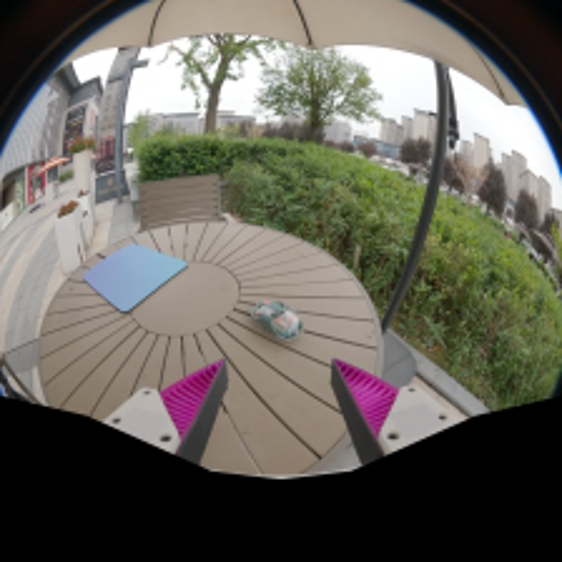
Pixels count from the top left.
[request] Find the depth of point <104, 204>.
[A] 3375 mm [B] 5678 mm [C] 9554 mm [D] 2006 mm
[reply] [A] 3375 mm
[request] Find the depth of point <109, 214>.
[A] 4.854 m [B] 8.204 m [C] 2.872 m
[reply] [C] 2.872 m
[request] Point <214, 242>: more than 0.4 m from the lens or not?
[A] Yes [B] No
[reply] [A] Yes
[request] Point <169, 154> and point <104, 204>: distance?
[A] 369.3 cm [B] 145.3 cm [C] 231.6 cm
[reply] [C] 231.6 cm
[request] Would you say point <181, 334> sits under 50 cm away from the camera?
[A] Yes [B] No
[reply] [A] Yes
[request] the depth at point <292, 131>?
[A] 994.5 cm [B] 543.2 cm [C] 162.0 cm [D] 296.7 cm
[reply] [B] 543.2 cm
